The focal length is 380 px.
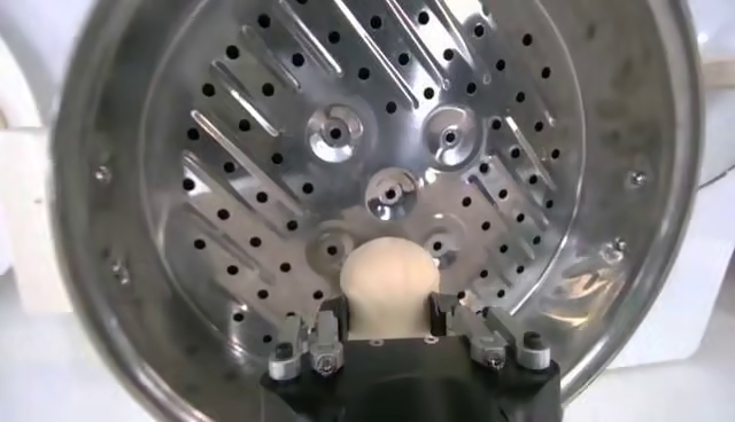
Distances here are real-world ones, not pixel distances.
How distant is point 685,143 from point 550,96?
0.077 metres

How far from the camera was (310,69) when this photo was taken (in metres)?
0.207

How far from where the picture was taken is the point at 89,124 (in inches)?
5.53

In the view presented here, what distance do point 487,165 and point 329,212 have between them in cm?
10.8

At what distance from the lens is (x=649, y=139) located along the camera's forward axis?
211 mm

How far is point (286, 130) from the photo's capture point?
0.215 meters

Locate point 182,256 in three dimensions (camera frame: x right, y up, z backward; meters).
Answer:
(-0.111, -0.022, -0.222)

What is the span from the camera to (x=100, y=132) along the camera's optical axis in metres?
0.150

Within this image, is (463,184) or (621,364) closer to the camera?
(463,184)

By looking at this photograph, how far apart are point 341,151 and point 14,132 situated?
14.7 centimetres

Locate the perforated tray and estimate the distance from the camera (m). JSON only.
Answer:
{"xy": [379, 149], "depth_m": 0.230}

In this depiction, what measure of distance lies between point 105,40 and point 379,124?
0.136m

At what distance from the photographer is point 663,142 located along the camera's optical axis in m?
0.204

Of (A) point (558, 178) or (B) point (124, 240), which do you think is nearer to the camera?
(B) point (124, 240)

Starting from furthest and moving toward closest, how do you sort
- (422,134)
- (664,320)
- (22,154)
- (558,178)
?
(664,320)
(558,178)
(422,134)
(22,154)

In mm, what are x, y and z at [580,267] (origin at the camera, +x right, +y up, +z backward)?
(143, -34, -257)

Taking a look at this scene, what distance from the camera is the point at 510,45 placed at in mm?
225

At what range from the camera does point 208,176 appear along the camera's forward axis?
21.3 cm
